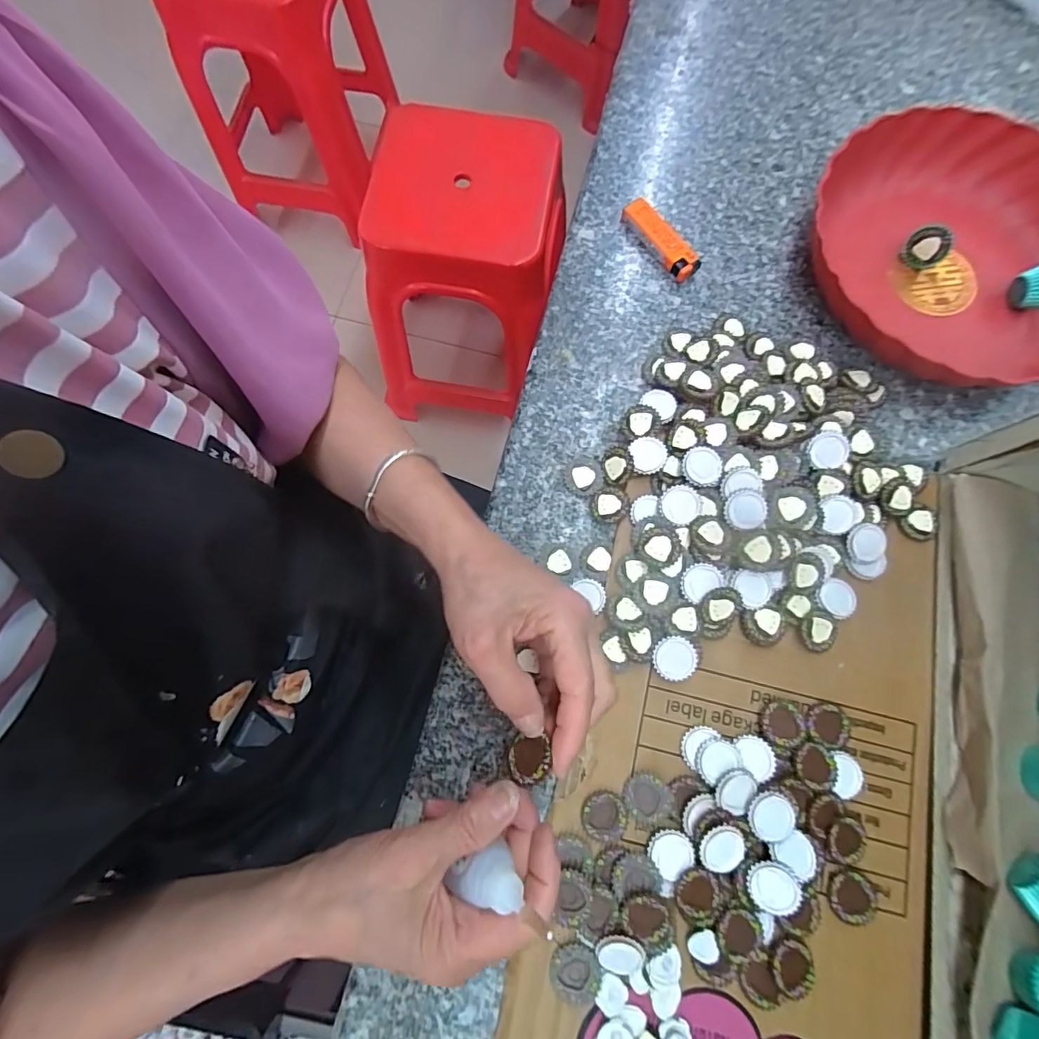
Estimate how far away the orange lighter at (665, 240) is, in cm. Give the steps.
Endpoints: (626, 205), (693, 275)
True span ≈ 8.0 cm
Span in the image = √((693 - 626)² + (275 - 205)²) = 97 px
Focal length ≈ 500 px
Depth = focal length × true span / span in the image = 500 × 8.0 / 97 = 41.2 cm
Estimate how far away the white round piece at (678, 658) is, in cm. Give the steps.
Endpoints: (651, 658), (699, 658)
True span ≈ 3.1 cm
Span in the image = 699 - 651 = 48 px
Depth = focal length × true span / span in the image = 500 × 3.1 / 48 = 32.3 cm
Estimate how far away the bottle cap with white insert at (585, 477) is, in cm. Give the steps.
Endpoints: (567, 474), (603, 475)
True span ≈ 2.6 cm
Span in the image = √((603 - 567)² + (475 - 474)²) = 36 px
Depth = focal length × true span / span in the image = 500 × 2.6 / 36 = 36.1 cm
